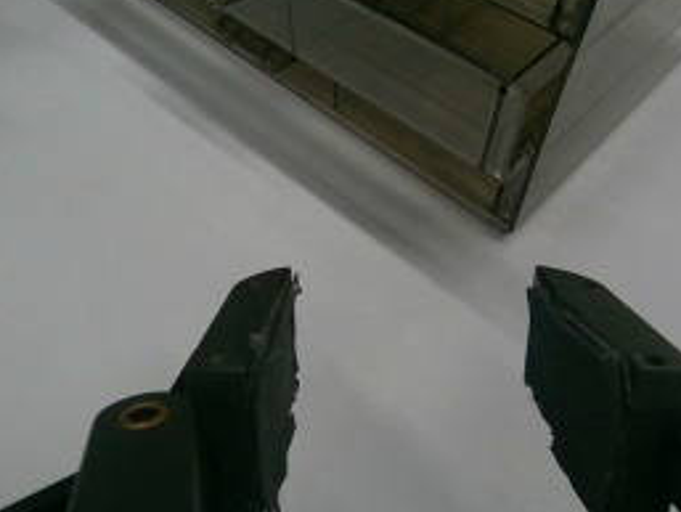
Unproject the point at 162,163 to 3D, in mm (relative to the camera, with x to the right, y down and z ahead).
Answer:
(-64, -33, 212)

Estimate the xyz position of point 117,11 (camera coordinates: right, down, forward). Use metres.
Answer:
(-0.099, -0.108, 0.264)

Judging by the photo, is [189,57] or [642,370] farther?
[189,57]

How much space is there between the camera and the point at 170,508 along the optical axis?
0.054m

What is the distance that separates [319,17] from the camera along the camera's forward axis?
16.3 centimetres

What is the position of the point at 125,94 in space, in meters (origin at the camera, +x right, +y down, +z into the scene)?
(-0.084, -0.064, 0.233)

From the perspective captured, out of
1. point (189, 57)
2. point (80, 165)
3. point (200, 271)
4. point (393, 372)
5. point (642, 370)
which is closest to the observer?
point (642, 370)

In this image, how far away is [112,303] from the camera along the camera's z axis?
0.594 ft

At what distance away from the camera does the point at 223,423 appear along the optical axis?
0.232 ft

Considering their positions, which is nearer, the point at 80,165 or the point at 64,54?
the point at 80,165

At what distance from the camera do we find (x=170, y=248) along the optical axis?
0.192 m

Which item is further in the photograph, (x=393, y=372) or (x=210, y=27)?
(x=210, y=27)

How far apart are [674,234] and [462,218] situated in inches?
2.74

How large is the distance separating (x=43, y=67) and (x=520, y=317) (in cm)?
21.4

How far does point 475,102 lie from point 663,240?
0.300 feet

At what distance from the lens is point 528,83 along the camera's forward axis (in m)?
0.132

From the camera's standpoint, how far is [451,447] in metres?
0.152

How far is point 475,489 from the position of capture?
0.146 meters

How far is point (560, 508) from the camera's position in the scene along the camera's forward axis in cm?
14.2

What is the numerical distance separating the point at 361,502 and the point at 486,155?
0.095 meters

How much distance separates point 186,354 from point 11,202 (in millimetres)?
90

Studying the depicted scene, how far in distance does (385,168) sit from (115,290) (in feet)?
0.325

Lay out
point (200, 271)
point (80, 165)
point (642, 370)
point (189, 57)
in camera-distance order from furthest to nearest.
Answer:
point (189, 57) → point (80, 165) → point (200, 271) → point (642, 370)
